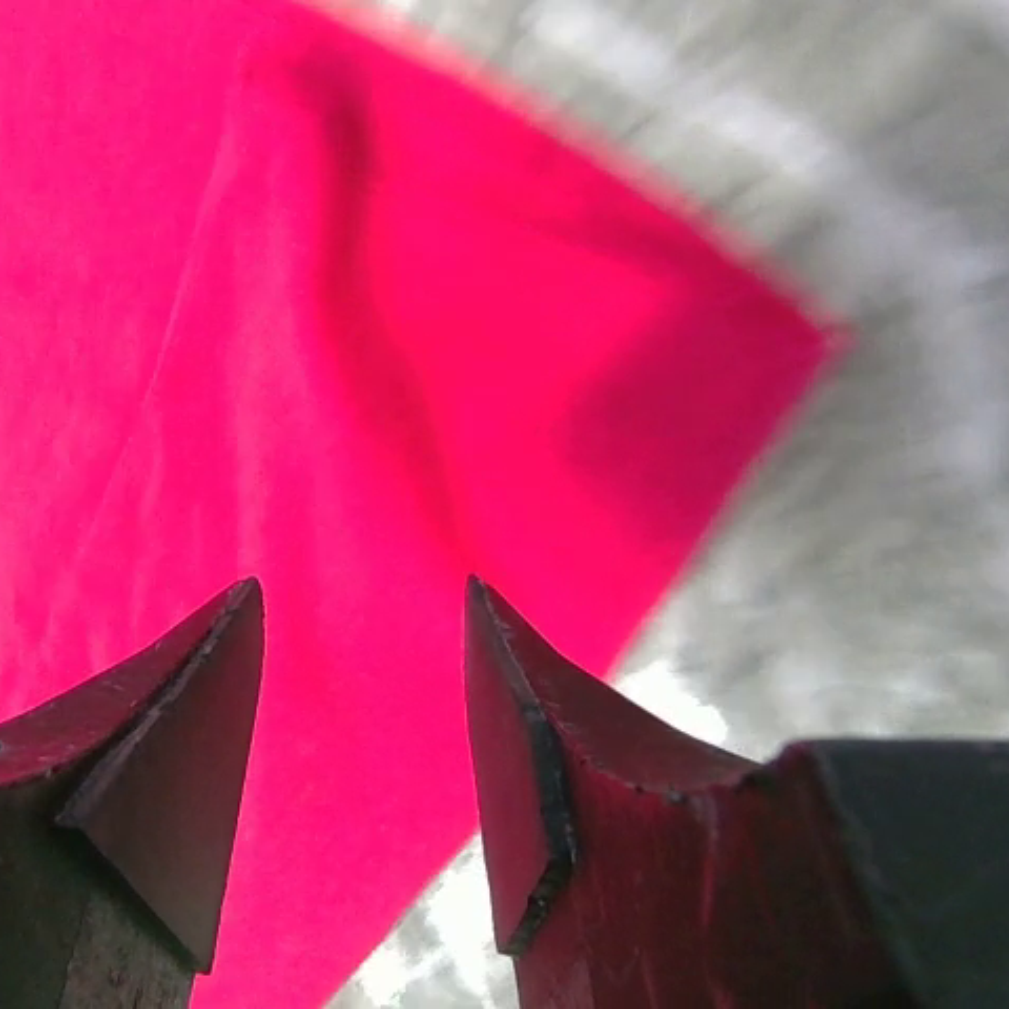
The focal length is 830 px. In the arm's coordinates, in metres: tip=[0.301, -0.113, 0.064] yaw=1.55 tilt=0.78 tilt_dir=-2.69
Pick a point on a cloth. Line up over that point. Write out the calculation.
Cloth: at (135, 305)
Spot straight below the gripper: (459, 539)
Error right in the picture ≈ -0.092 m
Error up in the picture ≈ 0.055 m
Picture right, in the arm's axes = (cos(yaw), sin(yaw)) = (cos(1.55), sin(1.55)) = (0.021, 1.000)
Picture up, in the arm's axes = (-sin(yaw), cos(yaw)) = (-1.000, 0.021)
Move = error right · picture right + error up · picture up = -0.092 · (0.021, 1.000) + 0.055 · (-1.000, 0.021) = (-0.057, -0.091) m
Goal = tip + move = (0.301, -0.113) + (-0.057, -0.091) = (0.244, -0.204) m
Length of the move = √((-0.057)² + (-0.091)²) = 0.107 m
Lined up already (within 0.02 m)? 0.107 ≥ 0.02, so no
